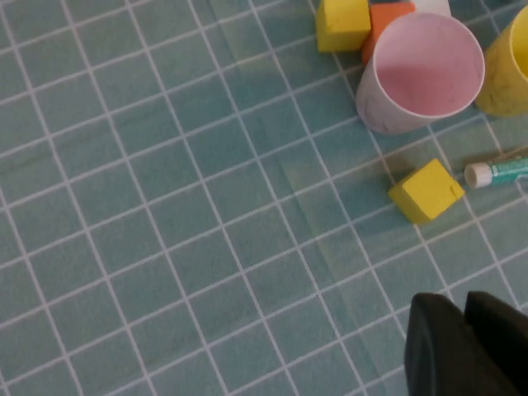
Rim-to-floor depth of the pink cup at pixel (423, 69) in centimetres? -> 8
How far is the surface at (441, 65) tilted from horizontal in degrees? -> 81
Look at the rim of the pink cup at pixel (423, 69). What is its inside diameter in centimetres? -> 7
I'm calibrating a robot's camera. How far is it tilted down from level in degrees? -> 80
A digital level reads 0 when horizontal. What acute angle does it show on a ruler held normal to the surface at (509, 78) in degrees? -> 5
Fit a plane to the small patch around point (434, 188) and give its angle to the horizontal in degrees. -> 0
